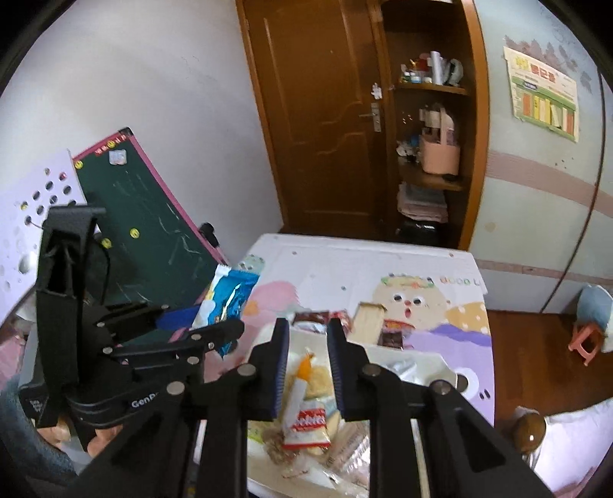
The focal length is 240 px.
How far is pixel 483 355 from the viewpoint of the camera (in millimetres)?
327

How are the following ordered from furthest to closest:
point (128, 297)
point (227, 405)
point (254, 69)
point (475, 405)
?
point (254, 69) > point (128, 297) > point (475, 405) > point (227, 405)

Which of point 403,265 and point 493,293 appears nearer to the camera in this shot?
point 403,265

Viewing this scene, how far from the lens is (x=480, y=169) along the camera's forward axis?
650mm

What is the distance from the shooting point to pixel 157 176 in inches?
26.18

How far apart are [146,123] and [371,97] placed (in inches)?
48.07

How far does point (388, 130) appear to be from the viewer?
1.203 m

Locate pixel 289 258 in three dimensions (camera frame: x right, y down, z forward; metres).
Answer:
(-0.047, -0.014, 0.649)

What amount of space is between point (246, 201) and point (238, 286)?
1.384 m

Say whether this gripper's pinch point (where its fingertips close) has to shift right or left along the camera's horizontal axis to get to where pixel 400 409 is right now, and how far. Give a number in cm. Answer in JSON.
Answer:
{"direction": "right", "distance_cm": 2.6}

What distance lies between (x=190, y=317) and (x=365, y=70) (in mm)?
1514

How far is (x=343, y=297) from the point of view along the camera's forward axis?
1.677ft

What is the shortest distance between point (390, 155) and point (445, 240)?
0.633 m

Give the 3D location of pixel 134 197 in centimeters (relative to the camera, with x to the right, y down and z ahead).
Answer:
(-56.2, -21.7, 59.2)

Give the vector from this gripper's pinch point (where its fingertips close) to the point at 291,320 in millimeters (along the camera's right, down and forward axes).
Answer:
(-33, 82, 357)

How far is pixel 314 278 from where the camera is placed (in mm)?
574

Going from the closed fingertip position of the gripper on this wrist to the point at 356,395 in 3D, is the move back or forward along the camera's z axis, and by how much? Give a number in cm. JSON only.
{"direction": "back", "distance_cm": 6.1}

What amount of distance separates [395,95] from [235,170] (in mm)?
1076

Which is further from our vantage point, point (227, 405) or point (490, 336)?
point (490, 336)

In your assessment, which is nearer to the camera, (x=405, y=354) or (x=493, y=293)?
(x=405, y=354)

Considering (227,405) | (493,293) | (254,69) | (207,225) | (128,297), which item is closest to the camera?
(227,405)

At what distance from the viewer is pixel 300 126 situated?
1.398 meters

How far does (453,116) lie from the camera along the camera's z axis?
0.713 metres

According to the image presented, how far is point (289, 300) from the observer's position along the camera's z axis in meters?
0.529

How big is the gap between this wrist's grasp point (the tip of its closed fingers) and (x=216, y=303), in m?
0.097

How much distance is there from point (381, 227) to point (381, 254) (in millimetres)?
1191

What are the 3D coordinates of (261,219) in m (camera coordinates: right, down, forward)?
(-0.329, -0.321, 1.652)
